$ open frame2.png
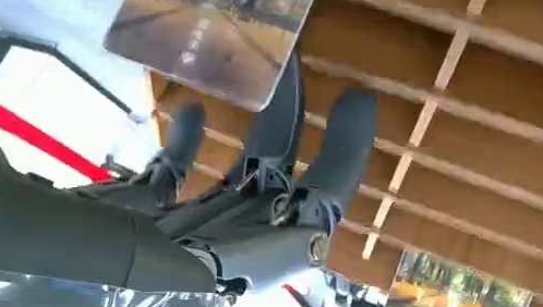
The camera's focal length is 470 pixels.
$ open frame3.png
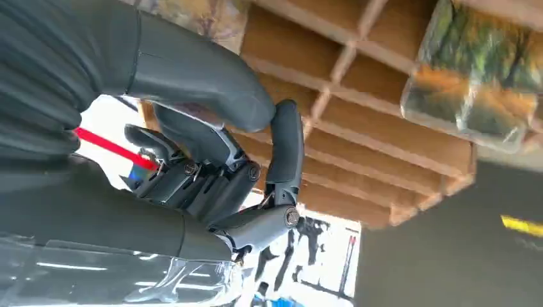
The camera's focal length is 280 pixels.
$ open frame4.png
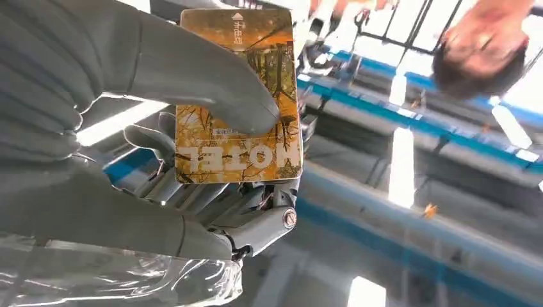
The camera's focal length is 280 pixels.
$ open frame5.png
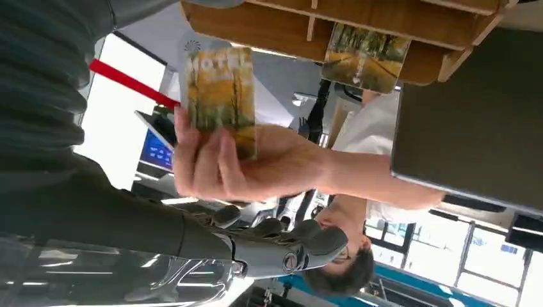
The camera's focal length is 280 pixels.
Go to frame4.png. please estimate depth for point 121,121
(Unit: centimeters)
272.4
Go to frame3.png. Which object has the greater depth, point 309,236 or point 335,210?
point 309,236
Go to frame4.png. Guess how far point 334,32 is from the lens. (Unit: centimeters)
177.1
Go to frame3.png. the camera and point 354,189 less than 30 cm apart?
yes
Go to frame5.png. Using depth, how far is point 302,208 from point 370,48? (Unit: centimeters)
188.1
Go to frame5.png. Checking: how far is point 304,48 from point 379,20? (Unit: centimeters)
5.8
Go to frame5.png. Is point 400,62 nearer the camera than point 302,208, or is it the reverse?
point 400,62
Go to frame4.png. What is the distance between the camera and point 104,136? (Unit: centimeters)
255.3
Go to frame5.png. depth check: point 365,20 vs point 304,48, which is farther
point 304,48
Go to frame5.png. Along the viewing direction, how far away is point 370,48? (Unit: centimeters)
19.4
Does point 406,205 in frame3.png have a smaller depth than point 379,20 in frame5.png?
no
